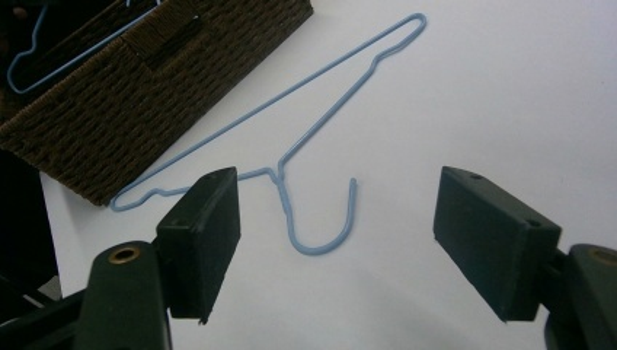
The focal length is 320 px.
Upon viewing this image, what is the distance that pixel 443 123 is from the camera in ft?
0.750

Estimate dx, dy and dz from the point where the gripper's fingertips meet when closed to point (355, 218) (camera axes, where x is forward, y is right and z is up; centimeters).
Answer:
(10.0, 2.3, -2.3)

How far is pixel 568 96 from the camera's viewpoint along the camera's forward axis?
0.198m

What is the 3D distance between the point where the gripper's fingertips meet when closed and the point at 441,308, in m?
0.096

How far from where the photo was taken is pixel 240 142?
0.326 meters

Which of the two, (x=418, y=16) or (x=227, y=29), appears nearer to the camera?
(x=418, y=16)

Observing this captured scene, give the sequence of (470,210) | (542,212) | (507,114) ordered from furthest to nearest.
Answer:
(507,114) > (542,212) > (470,210)

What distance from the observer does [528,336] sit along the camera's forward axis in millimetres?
135

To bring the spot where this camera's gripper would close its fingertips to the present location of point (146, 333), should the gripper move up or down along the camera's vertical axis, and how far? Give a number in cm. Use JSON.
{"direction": "down", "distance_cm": 1.7}

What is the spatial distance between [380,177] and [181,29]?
28.8 cm

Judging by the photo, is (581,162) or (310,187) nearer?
(581,162)

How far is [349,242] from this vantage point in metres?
0.203

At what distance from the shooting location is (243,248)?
0.239m

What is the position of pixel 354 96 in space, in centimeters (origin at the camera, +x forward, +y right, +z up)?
(29.0, 4.3, 7.1)

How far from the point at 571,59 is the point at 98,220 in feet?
1.491

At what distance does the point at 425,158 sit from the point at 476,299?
0.096 meters

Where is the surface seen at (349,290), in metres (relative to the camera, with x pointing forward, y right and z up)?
(0.184, 0.025, -0.068)

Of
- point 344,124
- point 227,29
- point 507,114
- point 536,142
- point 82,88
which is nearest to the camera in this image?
point 536,142

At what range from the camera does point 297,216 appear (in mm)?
235

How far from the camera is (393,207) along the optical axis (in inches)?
8.07

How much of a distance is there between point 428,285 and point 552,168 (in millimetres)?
96

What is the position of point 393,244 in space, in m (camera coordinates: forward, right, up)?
(0.190, 0.052, -0.042)

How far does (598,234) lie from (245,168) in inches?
9.76

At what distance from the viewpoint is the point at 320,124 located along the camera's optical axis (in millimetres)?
284

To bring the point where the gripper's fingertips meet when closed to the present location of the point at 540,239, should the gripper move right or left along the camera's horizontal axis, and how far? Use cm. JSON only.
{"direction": "right", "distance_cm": 4.0}

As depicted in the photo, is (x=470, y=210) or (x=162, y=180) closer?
(x=470, y=210)

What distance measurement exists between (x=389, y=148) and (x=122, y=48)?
28.0cm
